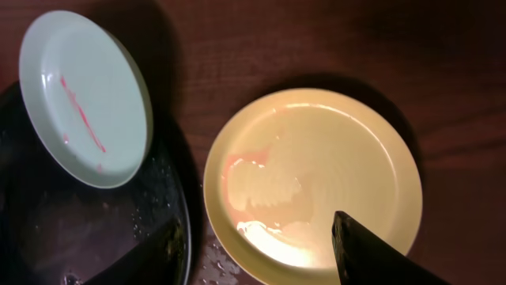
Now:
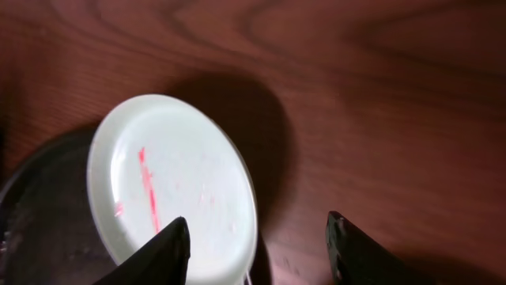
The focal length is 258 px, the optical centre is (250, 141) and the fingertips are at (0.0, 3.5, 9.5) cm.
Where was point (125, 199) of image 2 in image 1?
[64, 122]
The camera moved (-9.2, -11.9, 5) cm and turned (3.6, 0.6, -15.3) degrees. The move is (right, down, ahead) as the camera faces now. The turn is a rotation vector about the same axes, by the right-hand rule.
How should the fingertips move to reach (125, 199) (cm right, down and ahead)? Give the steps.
Match in image 1: (64, 122)
Lens distortion: small
Without the rotation = (64, 122) rotated by (-3.6, -0.6, 15.3) degrees = (71, 89)
Parallax in y = 89 - 199 = -110 px
Pixels from centre = 89 - 141 = -52 px
Depth = (focal length * move down - pixels from centre * move ahead) / parallax = (258 * (-11.9) - (-52) * 5) / (-110) = (-3070.2 - (-260)) / (-110) = -2810.2 / (-110) = 25.5 cm
Right of the camera ≈ -12.5 cm
Down from the camera ≈ 5.8 cm
Offset = (right, down, depth) - fingertips = (-12.5, 5.8, 25.5) - (0.0, 3.5, 9.5) = (-12.5, 2.3, 16.0) cm
Between the fingers? no
